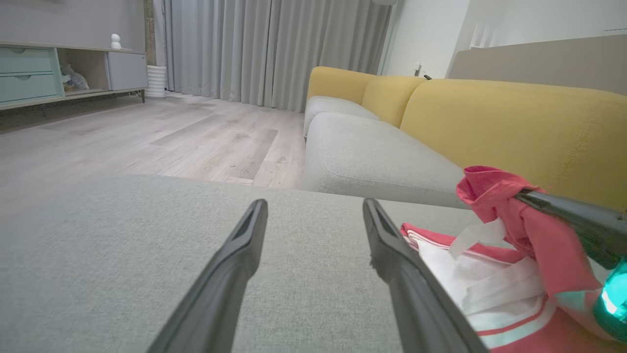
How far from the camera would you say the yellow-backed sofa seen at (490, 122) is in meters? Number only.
0.83
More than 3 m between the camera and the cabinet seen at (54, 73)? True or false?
false
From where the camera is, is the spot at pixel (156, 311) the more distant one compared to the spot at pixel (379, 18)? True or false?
false
